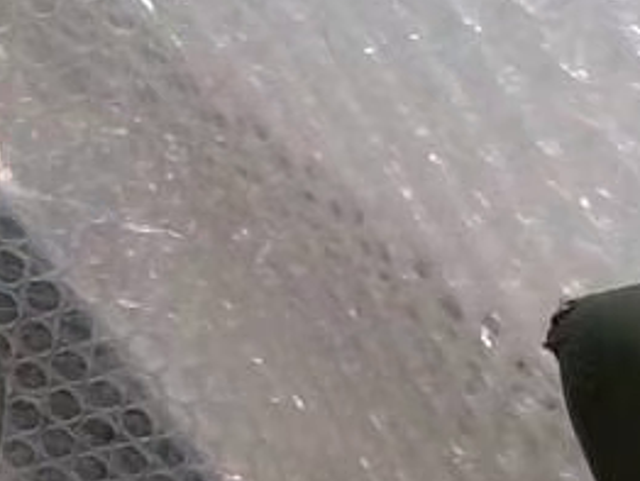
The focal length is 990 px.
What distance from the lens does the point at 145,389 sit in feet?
0.663

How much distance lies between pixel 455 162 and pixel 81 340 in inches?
3.88

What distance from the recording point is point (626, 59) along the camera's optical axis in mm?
119

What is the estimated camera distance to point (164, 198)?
0.190 m

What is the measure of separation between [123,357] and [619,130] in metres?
0.116

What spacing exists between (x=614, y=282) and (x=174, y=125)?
0.088 m

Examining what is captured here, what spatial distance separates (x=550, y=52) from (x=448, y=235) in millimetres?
30

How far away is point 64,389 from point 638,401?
0.147 meters

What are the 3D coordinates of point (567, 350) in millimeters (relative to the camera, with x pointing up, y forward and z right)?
(-11, 101, 24)

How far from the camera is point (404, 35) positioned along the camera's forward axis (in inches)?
5.48

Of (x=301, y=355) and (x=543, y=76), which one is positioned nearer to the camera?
(x=543, y=76)

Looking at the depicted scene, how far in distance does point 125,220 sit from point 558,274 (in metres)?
0.095

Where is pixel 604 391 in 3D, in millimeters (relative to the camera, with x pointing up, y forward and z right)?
(-14, 96, 26)

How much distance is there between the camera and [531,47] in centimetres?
12.6

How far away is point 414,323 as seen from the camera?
0.154 meters

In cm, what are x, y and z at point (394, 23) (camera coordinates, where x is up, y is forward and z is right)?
(2.9, 14.0, 0.9)

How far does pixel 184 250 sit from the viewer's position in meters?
0.193

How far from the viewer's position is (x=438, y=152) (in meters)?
0.140

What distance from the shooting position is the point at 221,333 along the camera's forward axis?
0.634 feet
